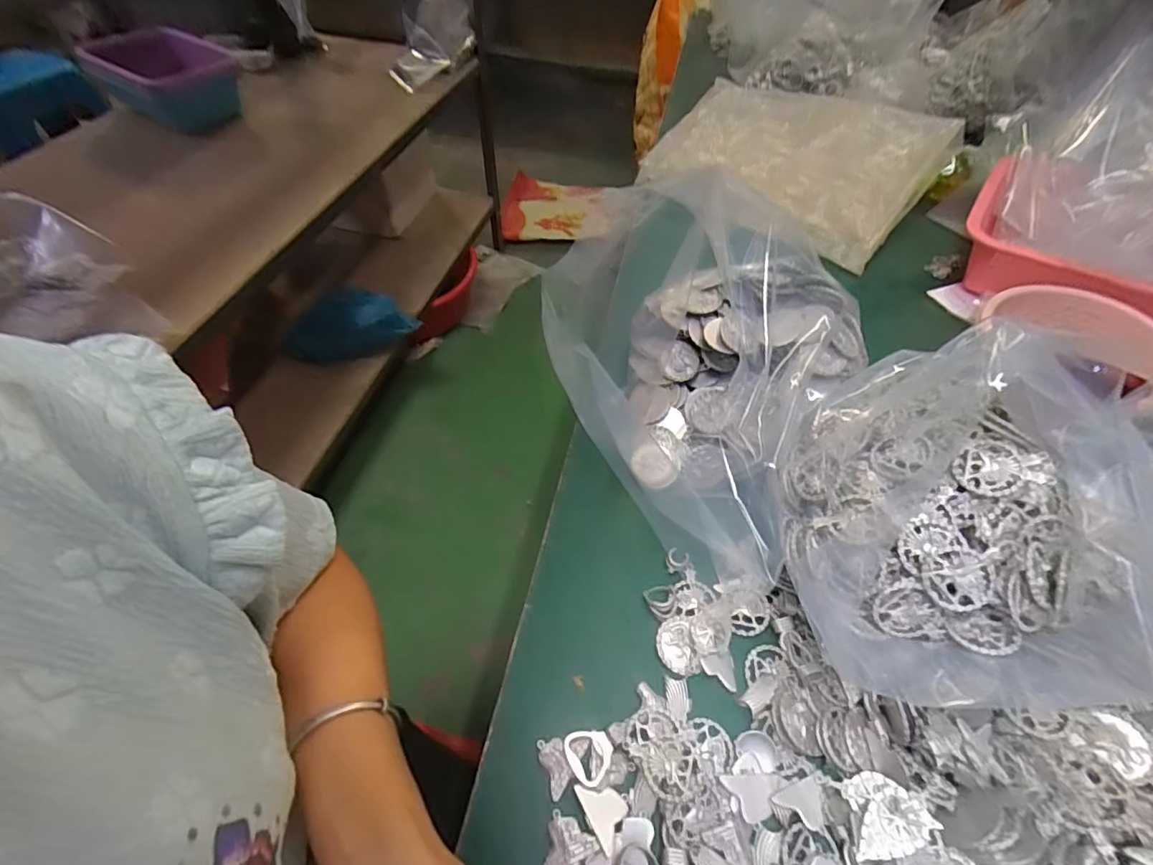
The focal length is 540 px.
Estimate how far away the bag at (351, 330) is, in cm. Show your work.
Edge pixels: (284, 351), (418, 320)
Actual size ≈ 31.1 cm
Size in the image = √((418 - 284)² + (351 - 320)²) = 138 px
Distance = focal length · actual size / size in the image = 540 · 31.1 / 138 = 121.7 cm
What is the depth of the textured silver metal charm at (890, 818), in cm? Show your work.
Edge pixels: (872, 771), (890, 861)
Actual size ≈ 5.1 cm
Size in the image = √((890 - 872)² + (861 - 771)²) = 92 px
Distance = focal length · actual size / size in the image = 540 · 5.1 / 92 = 29.9 cm
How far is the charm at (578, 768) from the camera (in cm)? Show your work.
Edge pixels: (588, 730), (588, 788)
Actual size ≈ 3.4 cm
Size in the image = 788 - 730 = 58 px
Distance = focal length · actual size / size in the image = 540 · 3.4 / 58 = 31.7 cm
